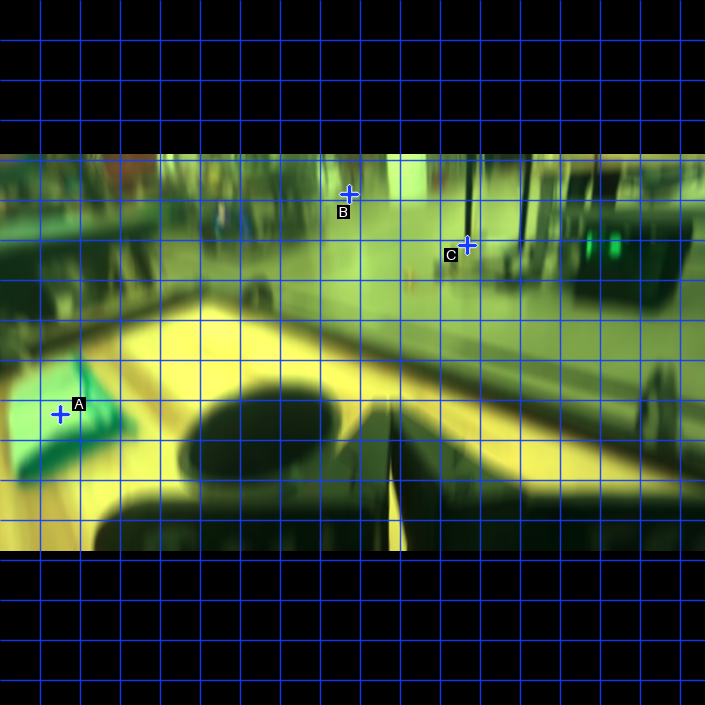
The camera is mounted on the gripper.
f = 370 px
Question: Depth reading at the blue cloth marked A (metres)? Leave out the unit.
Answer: 0.41

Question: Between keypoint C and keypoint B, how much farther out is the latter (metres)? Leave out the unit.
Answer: 2.09

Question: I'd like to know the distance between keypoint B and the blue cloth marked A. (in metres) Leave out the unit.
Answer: 5.79

